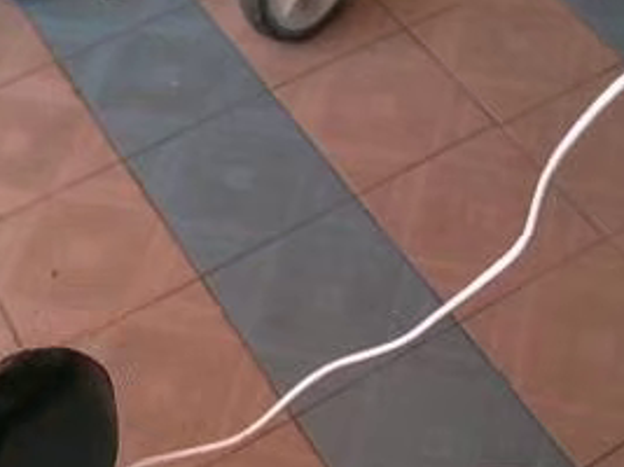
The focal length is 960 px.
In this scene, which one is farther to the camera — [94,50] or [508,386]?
[94,50]

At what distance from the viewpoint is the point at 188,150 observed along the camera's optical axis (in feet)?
3.505

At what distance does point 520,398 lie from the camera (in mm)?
870

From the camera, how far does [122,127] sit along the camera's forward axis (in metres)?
1.095

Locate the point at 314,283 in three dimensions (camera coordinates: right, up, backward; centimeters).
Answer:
(0.4, -5.2, -95.8)

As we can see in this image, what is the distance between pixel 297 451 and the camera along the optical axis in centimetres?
85.8

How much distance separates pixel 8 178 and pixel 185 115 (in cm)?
20.6

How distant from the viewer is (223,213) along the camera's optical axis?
1.016 m

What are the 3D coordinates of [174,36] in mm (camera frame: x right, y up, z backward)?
(-162, 231, -1168)

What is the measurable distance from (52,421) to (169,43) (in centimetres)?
111.4

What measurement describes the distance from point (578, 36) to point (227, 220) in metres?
0.464

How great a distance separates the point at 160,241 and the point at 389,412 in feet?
1.010

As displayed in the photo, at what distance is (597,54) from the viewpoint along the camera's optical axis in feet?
3.599

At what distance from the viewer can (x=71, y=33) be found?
118.3cm

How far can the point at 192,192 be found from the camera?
1035 mm

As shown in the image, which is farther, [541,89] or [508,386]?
[541,89]

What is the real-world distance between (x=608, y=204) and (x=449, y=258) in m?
0.179

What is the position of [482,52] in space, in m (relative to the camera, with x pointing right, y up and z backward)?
(0.198, 0.206, -1.112)

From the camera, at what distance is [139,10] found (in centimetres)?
119.5

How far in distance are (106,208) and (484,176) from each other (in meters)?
0.405
